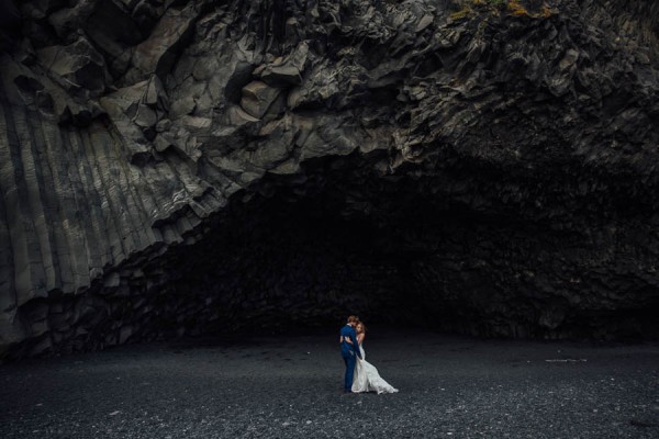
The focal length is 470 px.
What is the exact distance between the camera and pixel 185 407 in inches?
348

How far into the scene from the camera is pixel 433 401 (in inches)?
364

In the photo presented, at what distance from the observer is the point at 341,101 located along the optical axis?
1567 centimetres

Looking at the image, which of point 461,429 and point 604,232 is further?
point 604,232

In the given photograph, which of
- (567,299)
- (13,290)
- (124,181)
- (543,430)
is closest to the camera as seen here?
(543,430)

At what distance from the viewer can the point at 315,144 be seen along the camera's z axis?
51.1ft

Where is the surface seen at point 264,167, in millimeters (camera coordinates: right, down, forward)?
(-2175, -1736, 15508)

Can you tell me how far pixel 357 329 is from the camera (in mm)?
9859

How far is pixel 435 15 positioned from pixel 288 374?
40.5 feet

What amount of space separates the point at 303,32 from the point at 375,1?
2.88 metres

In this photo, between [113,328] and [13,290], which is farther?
[113,328]

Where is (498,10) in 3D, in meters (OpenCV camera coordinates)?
(5.40, -6.71, 14.94)

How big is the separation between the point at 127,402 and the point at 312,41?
39.5 ft

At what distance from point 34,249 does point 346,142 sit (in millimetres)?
9582

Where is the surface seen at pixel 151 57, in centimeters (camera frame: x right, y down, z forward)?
(-588, -534, 1536)

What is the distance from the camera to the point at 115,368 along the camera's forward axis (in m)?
11.9

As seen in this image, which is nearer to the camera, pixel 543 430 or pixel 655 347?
pixel 543 430

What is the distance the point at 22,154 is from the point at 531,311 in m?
17.7

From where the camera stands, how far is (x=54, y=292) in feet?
40.1

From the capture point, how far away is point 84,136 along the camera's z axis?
47.3 feet

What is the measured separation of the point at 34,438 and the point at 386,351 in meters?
10.7

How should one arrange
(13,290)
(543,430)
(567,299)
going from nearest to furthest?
(543,430) < (13,290) < (567,299)

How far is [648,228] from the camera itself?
1647cm
